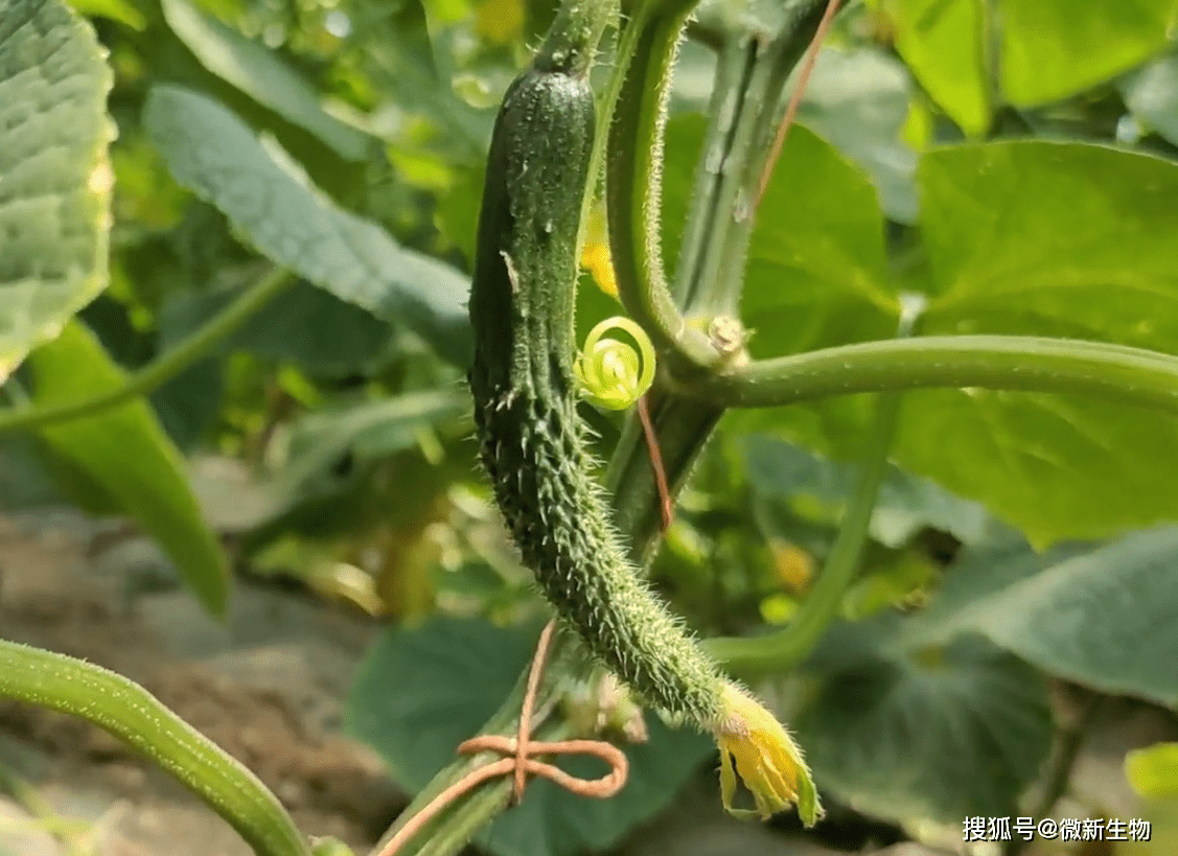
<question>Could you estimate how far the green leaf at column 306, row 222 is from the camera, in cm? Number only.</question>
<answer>38.1</answer>
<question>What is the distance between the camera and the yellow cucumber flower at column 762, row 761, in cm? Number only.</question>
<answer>28.5</answer>
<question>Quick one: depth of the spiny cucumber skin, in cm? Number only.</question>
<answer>26.0</answer>
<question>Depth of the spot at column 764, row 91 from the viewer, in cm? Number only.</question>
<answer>33.1</answer>
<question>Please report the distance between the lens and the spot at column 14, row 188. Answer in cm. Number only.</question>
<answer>26.4</answer>
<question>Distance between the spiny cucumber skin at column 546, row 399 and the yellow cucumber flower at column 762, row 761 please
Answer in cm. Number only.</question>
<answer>7.7</answer>
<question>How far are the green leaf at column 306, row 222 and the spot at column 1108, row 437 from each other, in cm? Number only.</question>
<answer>19.6</answer>
